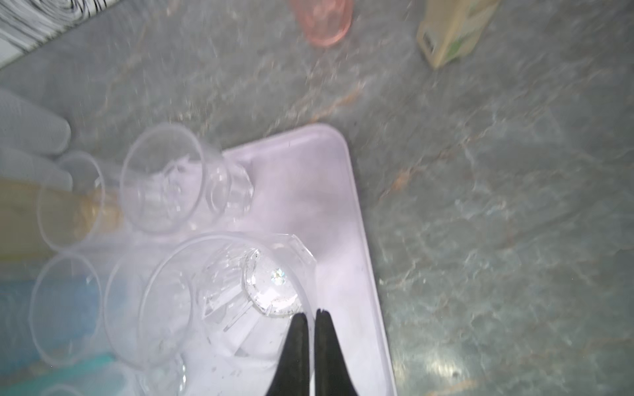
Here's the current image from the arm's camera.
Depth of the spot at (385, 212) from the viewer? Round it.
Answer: about 22 centimetres
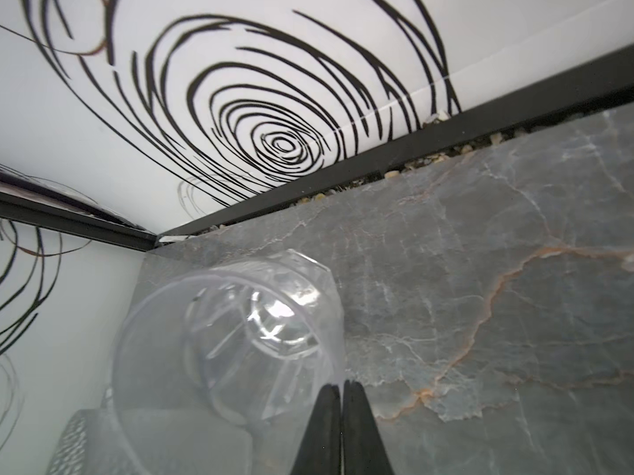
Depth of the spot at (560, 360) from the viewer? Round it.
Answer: about 11 centimetres
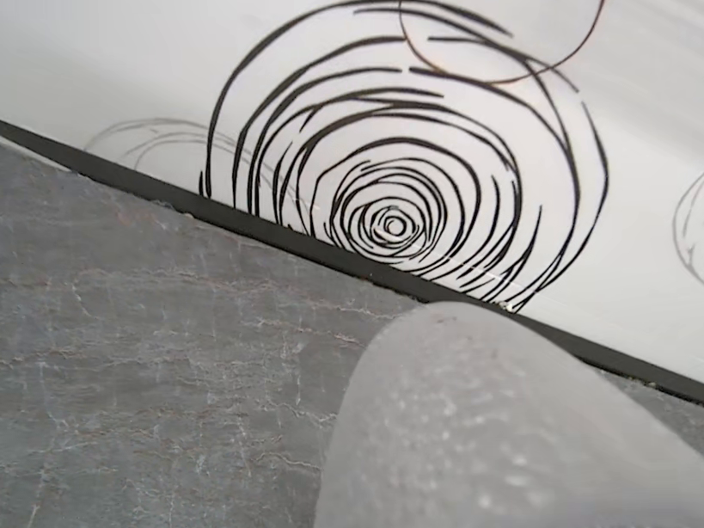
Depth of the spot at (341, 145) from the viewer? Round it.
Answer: about 44 centimetres
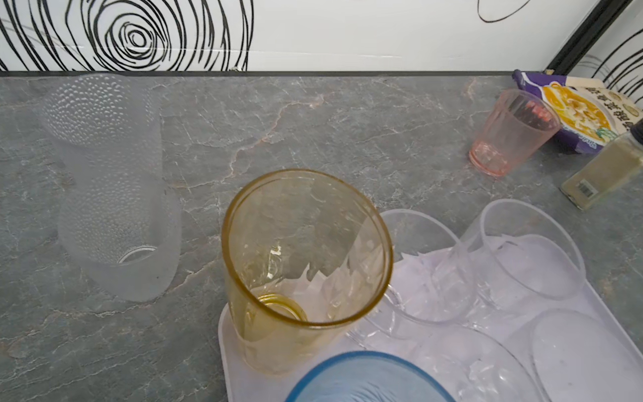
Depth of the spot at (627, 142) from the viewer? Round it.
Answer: about 42 centimetres
